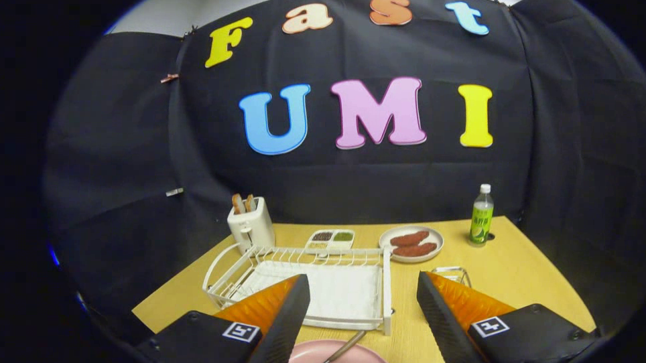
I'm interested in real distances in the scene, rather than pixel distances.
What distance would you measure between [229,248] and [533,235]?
1311 mm

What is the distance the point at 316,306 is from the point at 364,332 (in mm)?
144

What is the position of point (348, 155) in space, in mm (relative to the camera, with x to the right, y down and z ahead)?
(97, -114, 832)

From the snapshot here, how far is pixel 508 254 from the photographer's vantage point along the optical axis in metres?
0.424

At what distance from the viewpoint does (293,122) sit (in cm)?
84.4

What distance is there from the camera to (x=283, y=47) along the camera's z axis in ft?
2.507

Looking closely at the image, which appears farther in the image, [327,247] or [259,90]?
[259,90]

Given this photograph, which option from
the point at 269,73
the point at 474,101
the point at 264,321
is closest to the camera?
the point at 264,321

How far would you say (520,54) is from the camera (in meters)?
0.507

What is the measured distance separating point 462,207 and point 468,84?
596mm

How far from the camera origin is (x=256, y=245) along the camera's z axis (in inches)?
24.79

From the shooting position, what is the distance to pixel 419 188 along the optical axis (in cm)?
80.2

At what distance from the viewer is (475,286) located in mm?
361

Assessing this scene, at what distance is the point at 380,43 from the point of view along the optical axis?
682mm

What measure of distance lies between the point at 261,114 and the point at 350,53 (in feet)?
1.486

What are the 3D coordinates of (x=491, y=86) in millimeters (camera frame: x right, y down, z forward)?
(658, -470, 617)

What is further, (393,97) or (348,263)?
(393,97)

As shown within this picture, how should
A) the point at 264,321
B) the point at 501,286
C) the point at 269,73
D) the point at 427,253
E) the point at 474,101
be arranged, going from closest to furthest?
the point at 264,321 < the point at 501,286 < the point at 427,253 < the point at 474,101 < the point at 269,73

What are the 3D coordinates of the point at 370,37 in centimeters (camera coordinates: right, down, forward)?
(15.4, -66.6, 68.0)

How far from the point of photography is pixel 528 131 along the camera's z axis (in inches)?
24.33

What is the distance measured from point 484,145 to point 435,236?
1.563ft

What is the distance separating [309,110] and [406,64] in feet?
1.413

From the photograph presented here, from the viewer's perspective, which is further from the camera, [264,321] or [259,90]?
[259,90]
